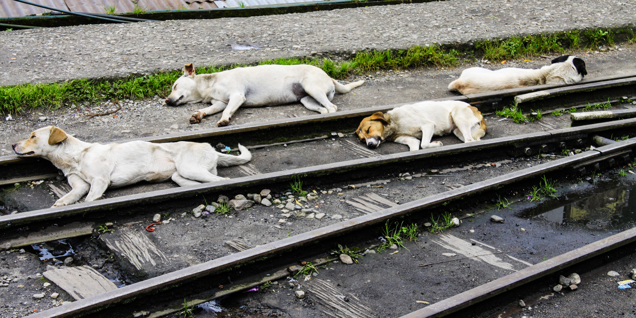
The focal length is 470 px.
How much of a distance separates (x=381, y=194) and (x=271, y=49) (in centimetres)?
472

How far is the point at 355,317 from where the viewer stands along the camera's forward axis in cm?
327

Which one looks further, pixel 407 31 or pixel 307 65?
pixel 407 31

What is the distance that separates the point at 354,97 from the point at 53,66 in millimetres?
4817

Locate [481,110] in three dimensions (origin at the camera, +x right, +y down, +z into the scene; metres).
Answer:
(2.38, -0.71, 6.88)

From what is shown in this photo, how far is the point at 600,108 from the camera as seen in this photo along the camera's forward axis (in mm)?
7094

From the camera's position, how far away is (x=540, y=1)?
37.7 ft

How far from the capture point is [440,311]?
9.70ft

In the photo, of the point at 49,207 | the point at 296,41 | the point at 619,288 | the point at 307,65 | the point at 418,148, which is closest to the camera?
the point at 619,288

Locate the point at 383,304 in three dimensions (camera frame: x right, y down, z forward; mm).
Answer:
(471, 1040, 3385)

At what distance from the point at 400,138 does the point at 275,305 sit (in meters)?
3.28

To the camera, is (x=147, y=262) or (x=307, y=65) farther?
(x=307, y=65)

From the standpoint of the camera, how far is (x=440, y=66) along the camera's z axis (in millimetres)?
8875

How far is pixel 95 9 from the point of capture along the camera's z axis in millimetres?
9945

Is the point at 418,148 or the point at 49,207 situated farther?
the point at 418,148

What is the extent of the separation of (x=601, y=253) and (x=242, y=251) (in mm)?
2772

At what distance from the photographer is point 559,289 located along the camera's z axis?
3453 mm

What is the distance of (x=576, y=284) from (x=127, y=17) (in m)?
9.29

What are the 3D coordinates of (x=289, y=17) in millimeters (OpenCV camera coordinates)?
(-622, -3071, 10250)

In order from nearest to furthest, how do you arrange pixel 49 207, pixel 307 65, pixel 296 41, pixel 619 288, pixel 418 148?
1. pixel 619 288
2. pixel 49 207
3. pixel 418 148
4. pixel 307 65
5. pixel 296 41

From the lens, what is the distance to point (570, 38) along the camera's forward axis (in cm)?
998

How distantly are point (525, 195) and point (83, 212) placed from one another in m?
4.29

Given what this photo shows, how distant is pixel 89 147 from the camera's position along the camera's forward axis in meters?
4.86
